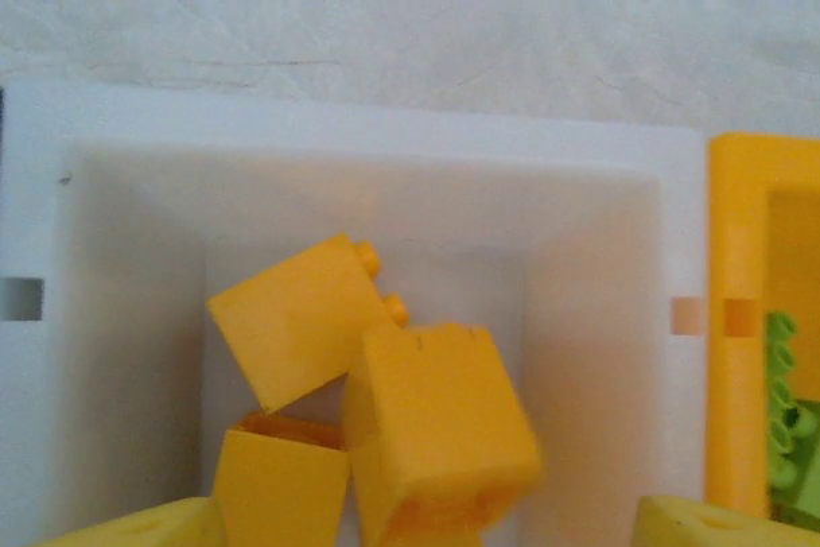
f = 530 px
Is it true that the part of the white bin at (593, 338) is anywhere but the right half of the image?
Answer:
no
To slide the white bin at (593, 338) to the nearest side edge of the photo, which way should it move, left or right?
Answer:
right
